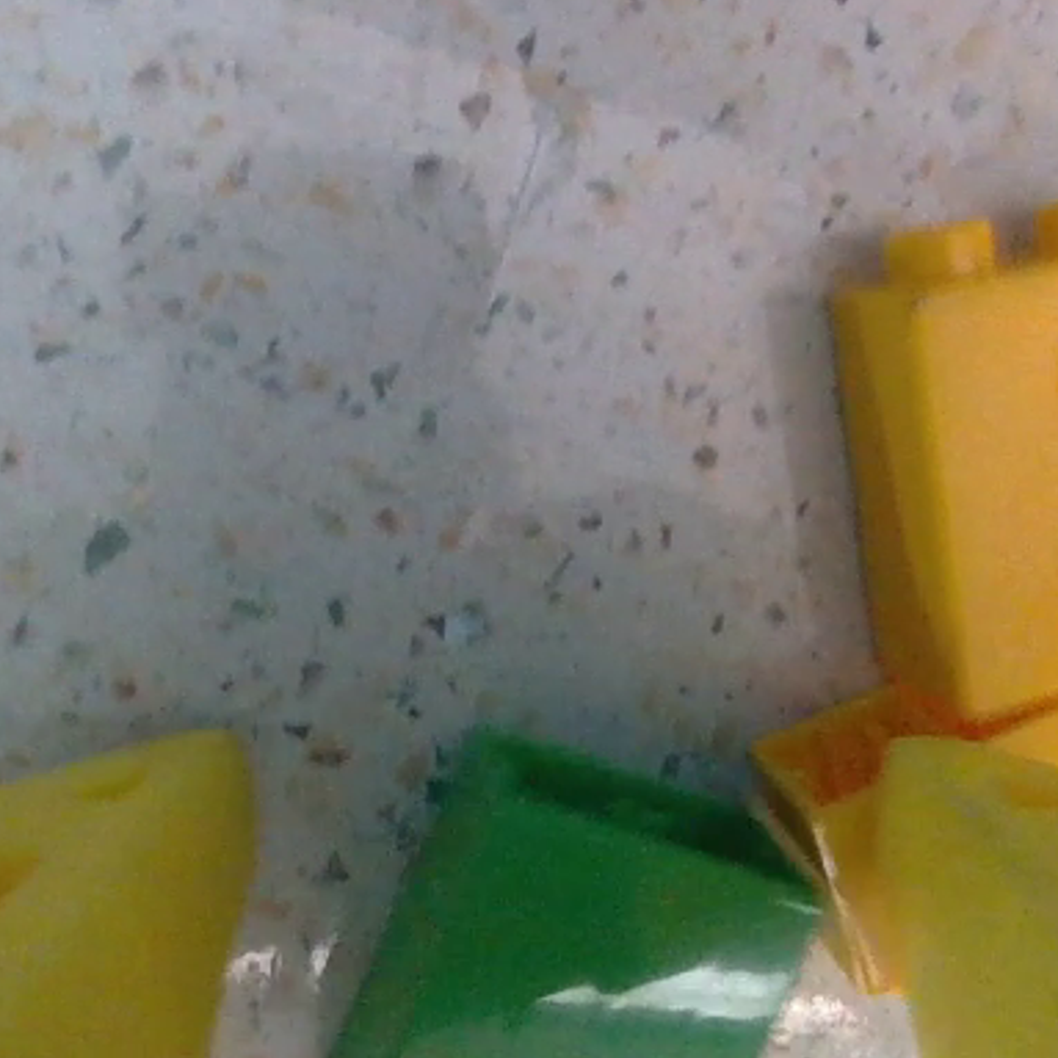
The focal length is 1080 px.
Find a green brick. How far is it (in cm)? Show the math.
Pixel: (587, 907)
Opposite edges: (404, 891), (776, 1009)
Span in pixels = √((776 - 404)² + (1009 - 891)²) = 390 px
Actual span ≈ 3.4 cm
Depth = focal length · actual span / span in pixels = 1080 · 3.4 / 390 = 9.4 cm
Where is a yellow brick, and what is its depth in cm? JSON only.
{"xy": [1045, 454], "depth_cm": 9.2}
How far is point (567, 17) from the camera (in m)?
0.095
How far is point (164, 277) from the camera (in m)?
0.090
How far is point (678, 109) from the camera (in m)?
0.098
